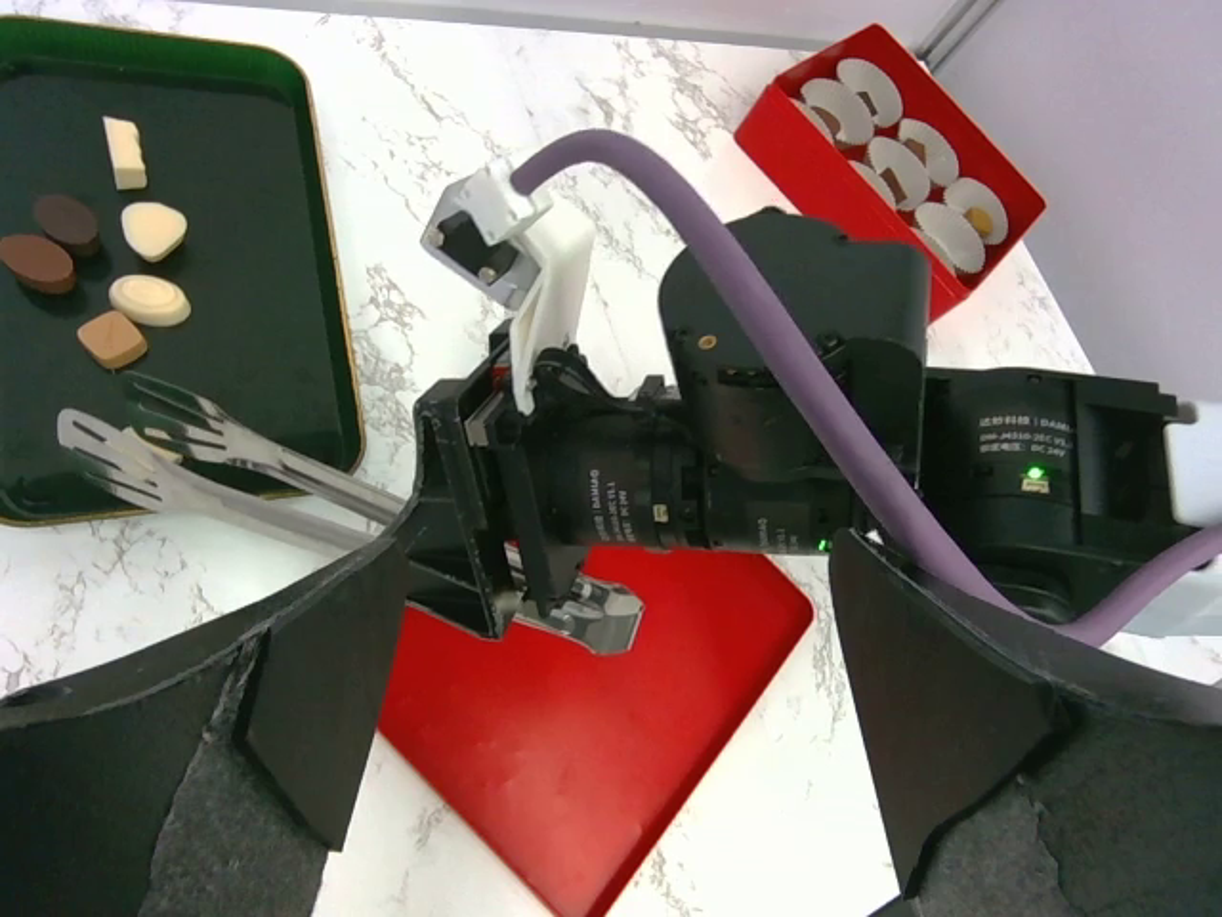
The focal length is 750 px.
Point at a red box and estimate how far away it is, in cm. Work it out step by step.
Location: (778, 138)
Opposite edges: (791, 69), (991, 269)
Size in the image = √((991 - 791)² + (269 - 69)²) = 283 px
Physical size ≈ 25.9 cm
Depth = focal length × physical size / size in the image = 750 × 25.9 / 283 = 68.6 cm
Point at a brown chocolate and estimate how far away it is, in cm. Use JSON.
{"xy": [35, 258], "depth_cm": 38.9}
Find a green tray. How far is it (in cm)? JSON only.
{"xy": [222, 113], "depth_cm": 48.3}
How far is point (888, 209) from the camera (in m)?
0.610
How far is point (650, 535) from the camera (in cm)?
26.3
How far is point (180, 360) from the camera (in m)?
0.416
